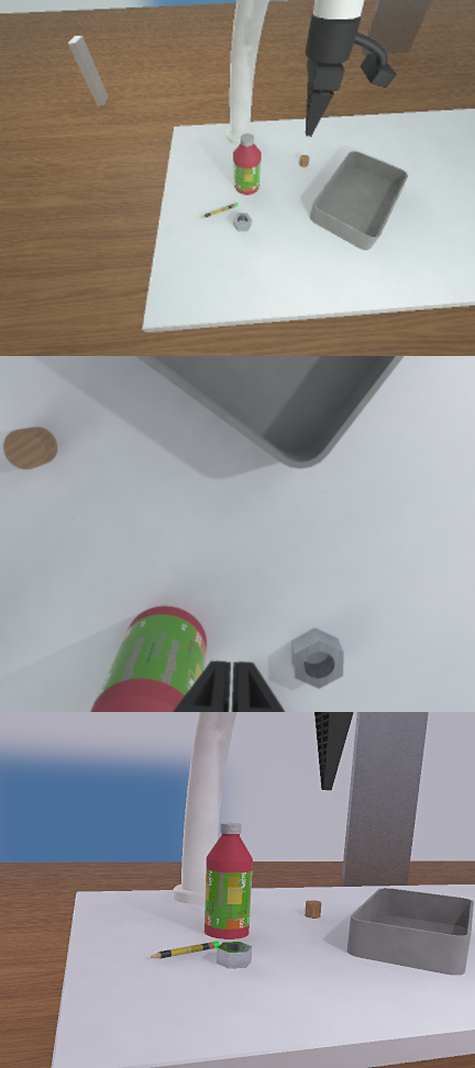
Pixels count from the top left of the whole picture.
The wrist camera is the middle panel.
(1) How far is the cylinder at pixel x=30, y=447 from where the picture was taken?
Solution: That's 29.6 cm.
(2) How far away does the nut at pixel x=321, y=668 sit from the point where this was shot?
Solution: Around 36.7 cm.
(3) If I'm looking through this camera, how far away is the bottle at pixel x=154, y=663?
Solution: Close to 28.2 cm.
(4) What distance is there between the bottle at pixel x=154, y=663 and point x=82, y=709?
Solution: Around 15.2 cm.
